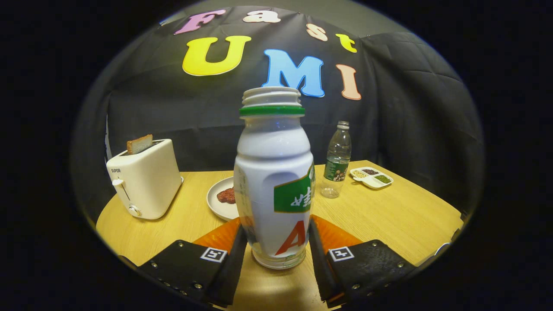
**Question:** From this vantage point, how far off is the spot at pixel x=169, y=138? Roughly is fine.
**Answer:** Looks like 46 cm.

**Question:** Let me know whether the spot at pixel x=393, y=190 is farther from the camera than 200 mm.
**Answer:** yes

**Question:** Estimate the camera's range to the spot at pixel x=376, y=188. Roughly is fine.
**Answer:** That's 37 cm.

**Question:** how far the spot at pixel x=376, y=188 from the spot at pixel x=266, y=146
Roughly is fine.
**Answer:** About 46 cm, straight-line.

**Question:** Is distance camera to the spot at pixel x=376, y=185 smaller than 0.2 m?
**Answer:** no

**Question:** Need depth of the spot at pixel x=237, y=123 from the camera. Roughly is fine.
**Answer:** It's about 55 cm away.

